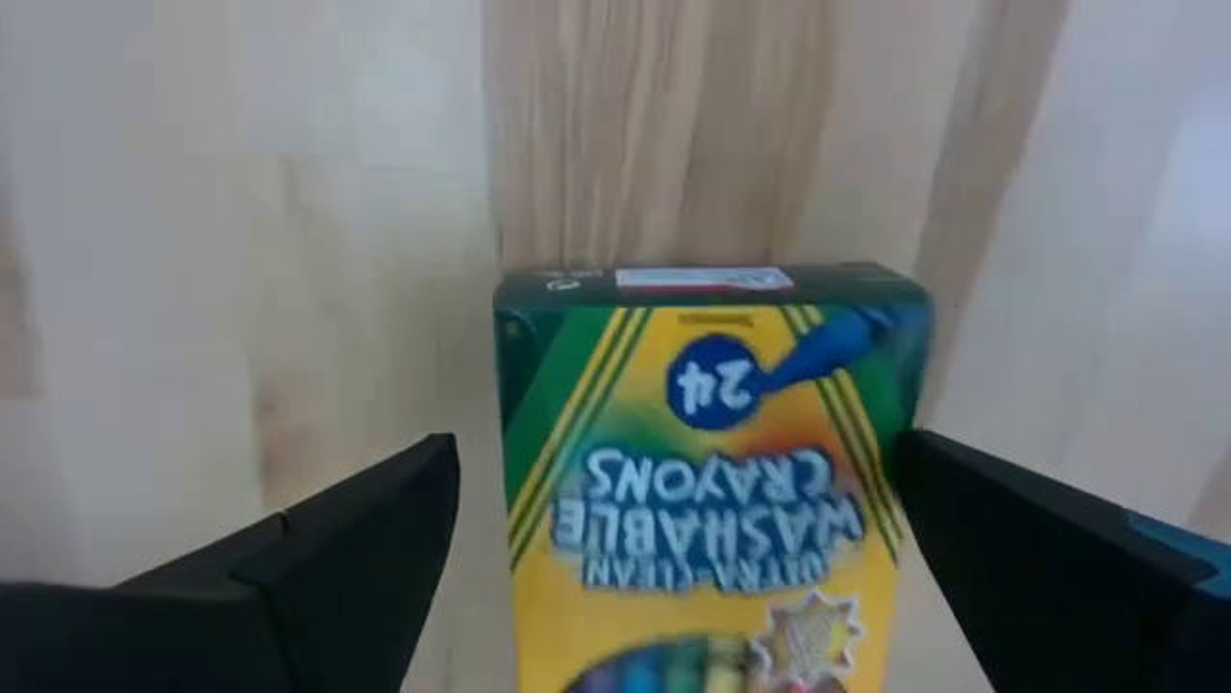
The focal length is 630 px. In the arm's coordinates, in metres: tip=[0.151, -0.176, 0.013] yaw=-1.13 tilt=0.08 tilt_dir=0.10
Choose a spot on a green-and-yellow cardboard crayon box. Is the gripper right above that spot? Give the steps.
Green-and-yellow cardboard crayon box: pixel (712, 462)
Where the gripper would land: (679, 461)
Gap right in the picture: about 0.005 m
Gap up in the picture: about 0.001 m
Picture right, in the arm's axes = (cos(yaw), sin(yaw)) = (cos(-1.13), sin(-1.13)) = (0.427, -0.904)
Picture up, in the arm's axes = (-sin(yaw), cos(yaw)) = (0.904, 0.427)
Move = gap right * picture right + gap up * picture up = 0.005 * (0.427, -0.904) + 0.001 * (0.904, 0.427) = (0.003, -0.004) m
New position = tip + move = (0.151, -0.176) + (0.003, -0.004) = (0.154, -0.180) m
Length of the move = sqrt(0.003^2 + (-0.004)^2) = 0.005 m
Lined up (within 0.02 m)? 0.005 < 0.02, so yes
